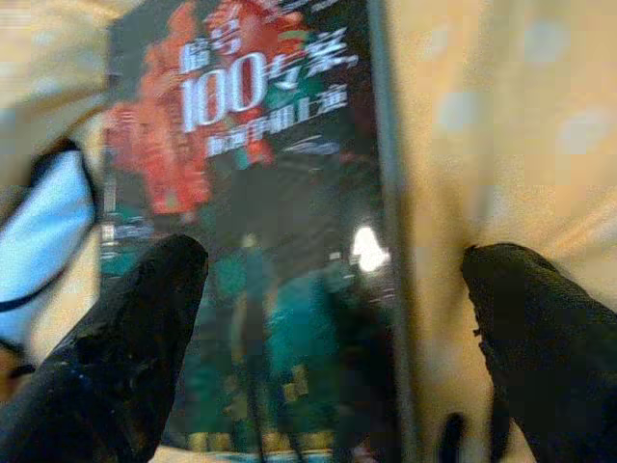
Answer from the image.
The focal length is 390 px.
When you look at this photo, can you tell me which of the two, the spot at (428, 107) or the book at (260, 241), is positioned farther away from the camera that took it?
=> book at (260, 241)
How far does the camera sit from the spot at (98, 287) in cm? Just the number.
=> 18.4
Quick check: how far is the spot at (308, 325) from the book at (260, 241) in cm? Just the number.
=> 3.4
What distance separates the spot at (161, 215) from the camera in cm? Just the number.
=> 16.9
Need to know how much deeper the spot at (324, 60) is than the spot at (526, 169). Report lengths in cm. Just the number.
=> 3.7
